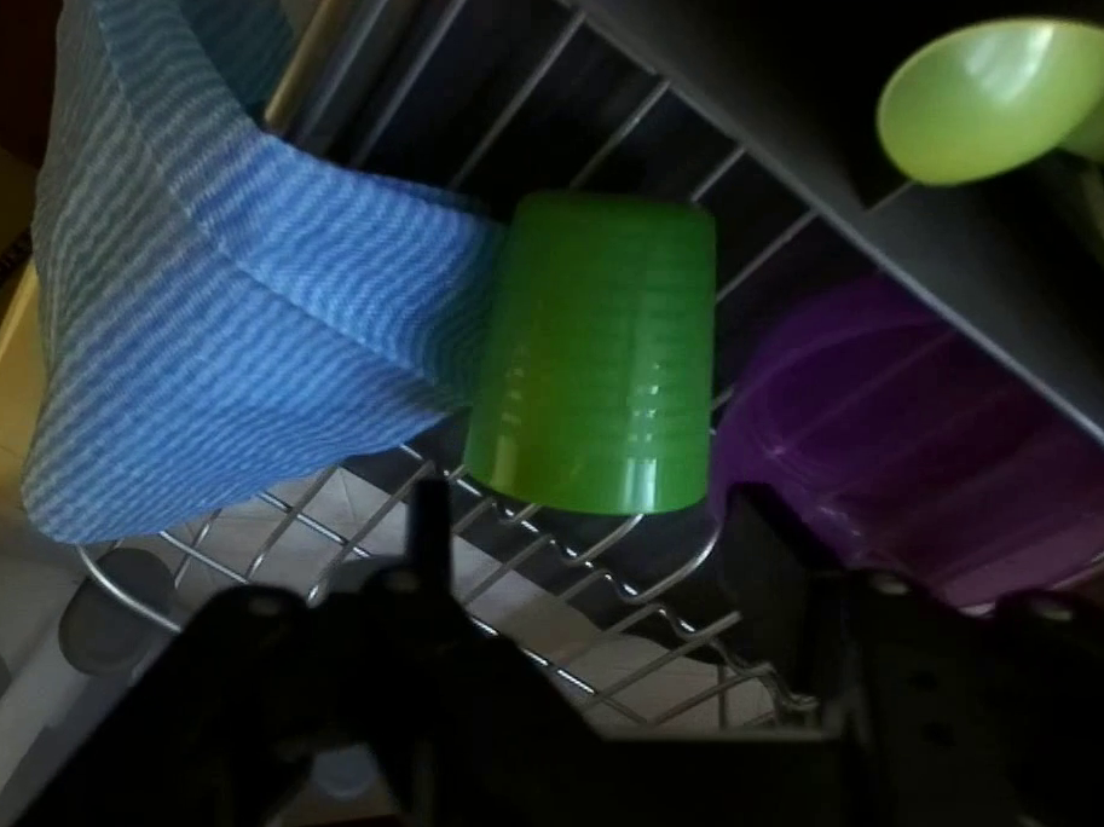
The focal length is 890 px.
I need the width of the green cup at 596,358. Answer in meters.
Looks like 0.059 meters.
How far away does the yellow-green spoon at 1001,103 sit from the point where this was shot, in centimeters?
Close to 14.2 centimeters.
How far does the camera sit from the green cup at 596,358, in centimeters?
Roughly 21.8 centimeters from the viewpoint.
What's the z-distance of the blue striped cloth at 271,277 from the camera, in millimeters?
It's about 238 millimeters away.
